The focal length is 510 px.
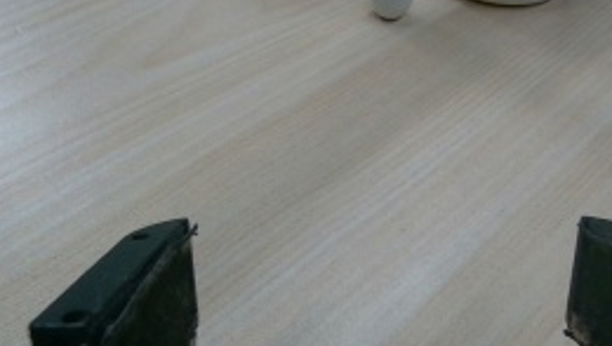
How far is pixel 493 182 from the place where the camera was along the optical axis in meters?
0.157

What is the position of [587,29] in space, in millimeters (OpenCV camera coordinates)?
(119, -61, 211)

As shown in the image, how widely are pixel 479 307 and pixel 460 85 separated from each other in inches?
3.53

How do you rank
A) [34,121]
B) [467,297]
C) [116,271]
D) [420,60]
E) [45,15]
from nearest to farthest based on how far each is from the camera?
[116,271] < [467,297] < [34,121] < [420,60] < [45,15]

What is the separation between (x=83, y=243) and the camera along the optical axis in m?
0.145

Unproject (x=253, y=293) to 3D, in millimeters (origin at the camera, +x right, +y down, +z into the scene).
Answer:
(-14, 32, 134)

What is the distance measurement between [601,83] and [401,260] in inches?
4.49

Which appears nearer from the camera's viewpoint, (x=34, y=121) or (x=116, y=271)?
(x=116, y=271)

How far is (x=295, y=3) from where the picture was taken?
22.3 centimetres

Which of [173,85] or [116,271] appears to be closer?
[116,271]

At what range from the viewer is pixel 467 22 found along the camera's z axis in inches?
8.44

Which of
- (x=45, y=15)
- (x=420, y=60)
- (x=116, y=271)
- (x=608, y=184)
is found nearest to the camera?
(x=116, y=271)

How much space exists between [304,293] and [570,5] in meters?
0.181

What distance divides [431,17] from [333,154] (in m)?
0.089

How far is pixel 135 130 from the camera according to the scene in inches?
6.84

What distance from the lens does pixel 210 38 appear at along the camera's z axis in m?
0.207

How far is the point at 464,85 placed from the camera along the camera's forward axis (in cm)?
18.7

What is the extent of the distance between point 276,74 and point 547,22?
0.389 ft

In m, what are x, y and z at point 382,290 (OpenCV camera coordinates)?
(0.020, 0.031, 0.133)

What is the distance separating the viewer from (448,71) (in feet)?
0.633

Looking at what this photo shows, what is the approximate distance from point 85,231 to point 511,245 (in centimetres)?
12.1

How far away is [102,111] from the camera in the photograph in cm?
18.0

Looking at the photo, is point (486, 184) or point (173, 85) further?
point (173, 85)
